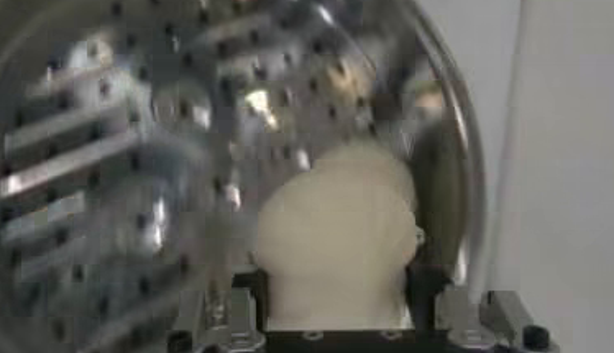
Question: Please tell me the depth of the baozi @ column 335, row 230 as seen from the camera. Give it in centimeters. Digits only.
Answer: 22.8

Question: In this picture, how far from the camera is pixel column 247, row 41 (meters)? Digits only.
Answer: 0.354

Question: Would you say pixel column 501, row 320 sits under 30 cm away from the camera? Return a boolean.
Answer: true

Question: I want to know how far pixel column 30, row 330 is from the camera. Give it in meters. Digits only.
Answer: 0.289

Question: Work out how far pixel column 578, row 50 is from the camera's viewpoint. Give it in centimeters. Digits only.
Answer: 56.2

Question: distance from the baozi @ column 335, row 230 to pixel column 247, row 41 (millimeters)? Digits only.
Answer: 175

